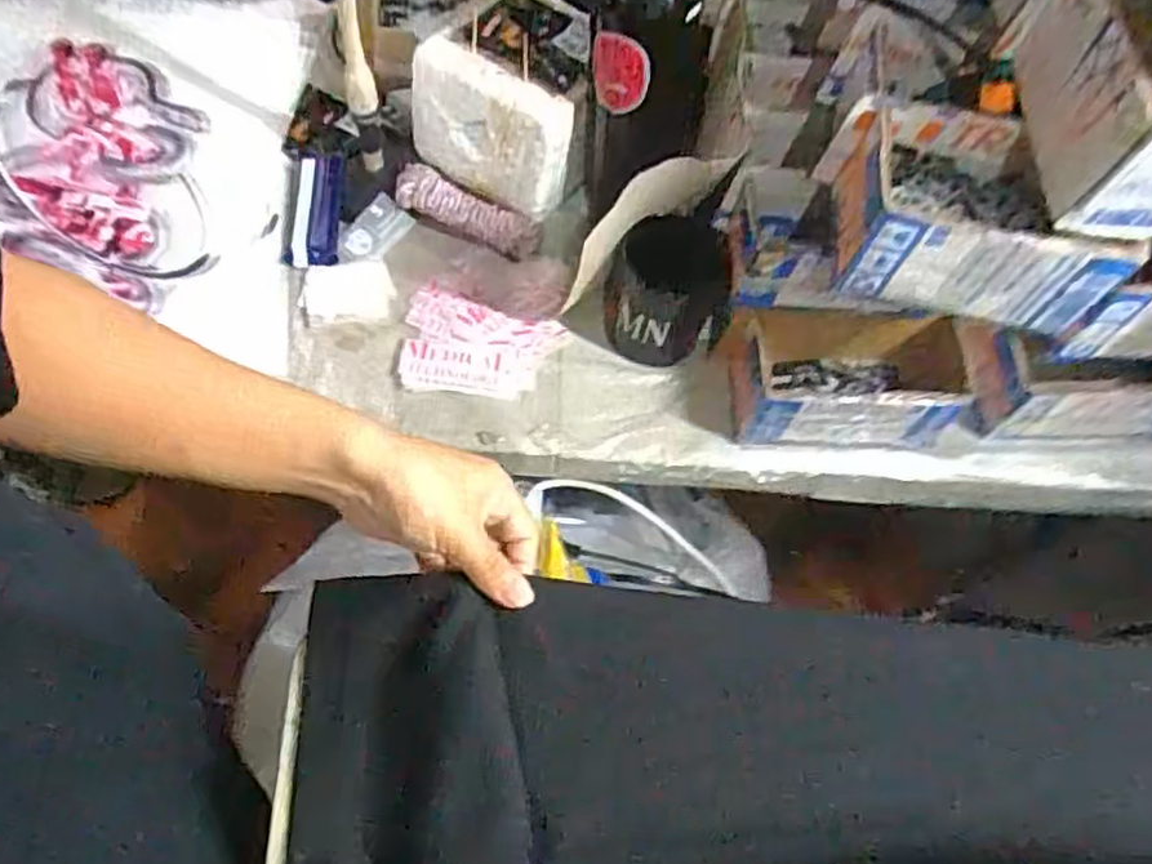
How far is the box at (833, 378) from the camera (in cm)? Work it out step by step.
Edge pixels: (728, 380), (971, 388)
Real size ≈ 18.8 cm
Size in the image = √((971 − 728)² + (388 − 380)²) = 243 px
Focal length ≈ 850 px
Depth = focal length × real size / size in the image = 850 × 18.8 / 243 = 65.8 cm
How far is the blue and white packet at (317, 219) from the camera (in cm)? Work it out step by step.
Edge pixels: (315, 154), (306, 270)
Real size ≈ 10.2 cm
Size in the image = √((315 − 306)² + (270 − 154)²) = 116 px
Depth = focal length × real size / size in the image = 850 × 10.2 / 116 = 74.7 cm
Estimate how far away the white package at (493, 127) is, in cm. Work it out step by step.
Edge pixels: (410, 88), (568, 169)
Real size ≈ 15.0 cm
Size in the image = √((568 − 410)² + (169 − 88)²) = 178 px
Depth = focal length × real size / size in the image = 850 × 15.0 / 178 = 71.6 cm
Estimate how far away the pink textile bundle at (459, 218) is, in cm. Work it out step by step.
Edge pixels: (397, 179), (536, 252)
Real size ≈ 13.7 cm
Size in the image = √((536 − 397)² + (252 − 179)²) = 157 px
Depth = focal length × real size / size in the image = 850 × 13.7 / 157 = 74.2 cm
